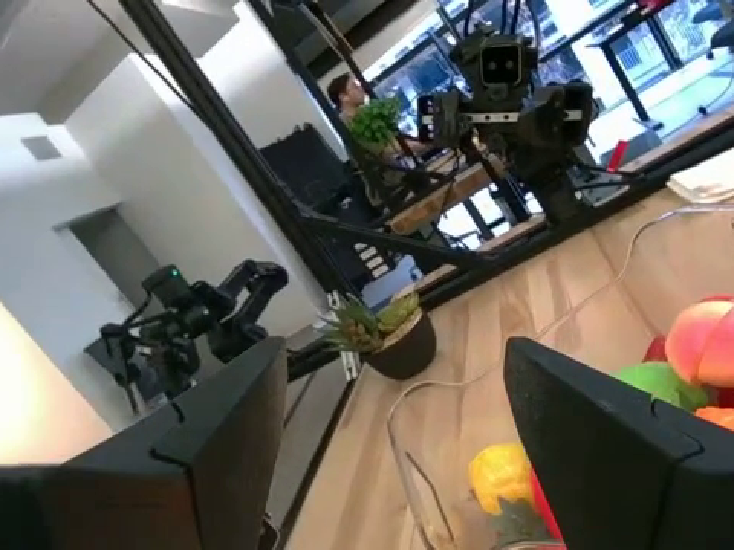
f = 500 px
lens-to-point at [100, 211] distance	3.92 m
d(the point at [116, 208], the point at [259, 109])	1.45 m
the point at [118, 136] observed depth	3.84 m
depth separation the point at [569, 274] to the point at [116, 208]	3.46 m
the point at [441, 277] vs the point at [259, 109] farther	the point at [259, 109]
